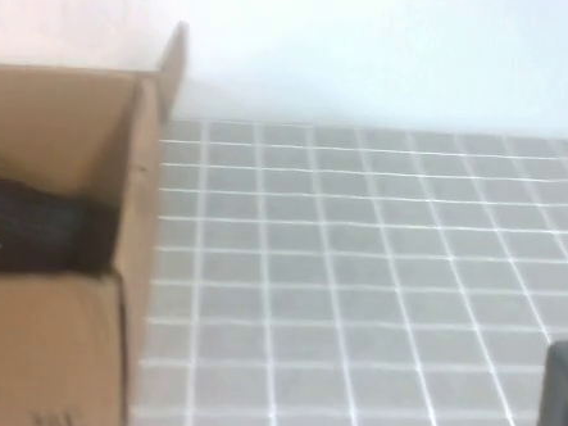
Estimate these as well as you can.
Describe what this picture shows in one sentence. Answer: An open cardboard box with something dark inside stands at the left on a grey surface with a white grid, in front of a pale wall or background.
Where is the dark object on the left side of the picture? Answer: The dark object is inside the open cardboard box.
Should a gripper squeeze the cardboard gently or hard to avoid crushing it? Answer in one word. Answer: Gently
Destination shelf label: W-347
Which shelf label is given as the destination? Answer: The destination shelf label is W-347.
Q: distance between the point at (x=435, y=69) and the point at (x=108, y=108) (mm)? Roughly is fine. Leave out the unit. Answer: 332
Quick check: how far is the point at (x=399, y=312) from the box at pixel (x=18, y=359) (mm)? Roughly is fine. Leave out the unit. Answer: 260
